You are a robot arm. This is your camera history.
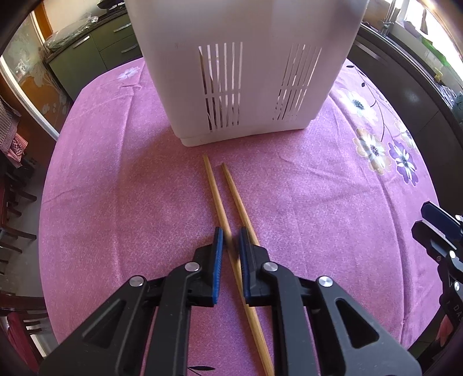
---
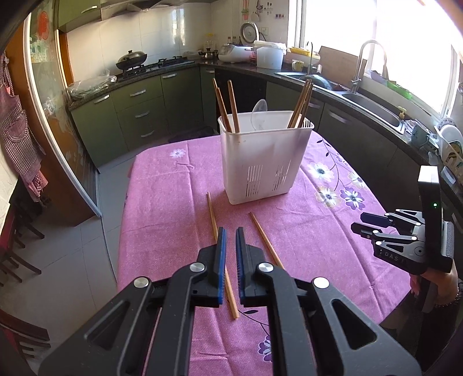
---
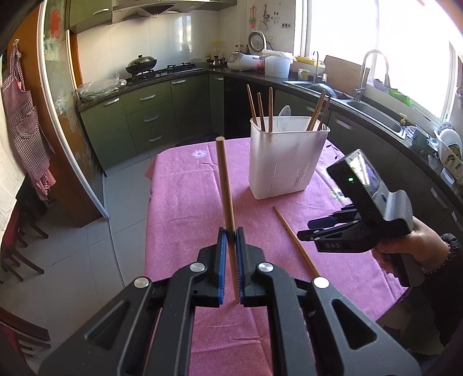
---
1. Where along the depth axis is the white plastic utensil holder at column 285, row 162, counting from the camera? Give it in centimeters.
30.4 centimetres
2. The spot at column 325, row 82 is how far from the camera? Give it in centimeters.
95.4 centimetres
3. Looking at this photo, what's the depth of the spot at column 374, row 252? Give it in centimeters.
14.8 centimetres
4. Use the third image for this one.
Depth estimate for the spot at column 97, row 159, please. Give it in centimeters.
140.2 centimetres
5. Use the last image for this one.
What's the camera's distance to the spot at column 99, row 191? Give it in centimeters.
117.9 centimetres
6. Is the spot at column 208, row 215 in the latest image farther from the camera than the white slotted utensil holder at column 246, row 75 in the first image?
Yep
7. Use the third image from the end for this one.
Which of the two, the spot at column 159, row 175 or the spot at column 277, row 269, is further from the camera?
The spot at column 159, row 175
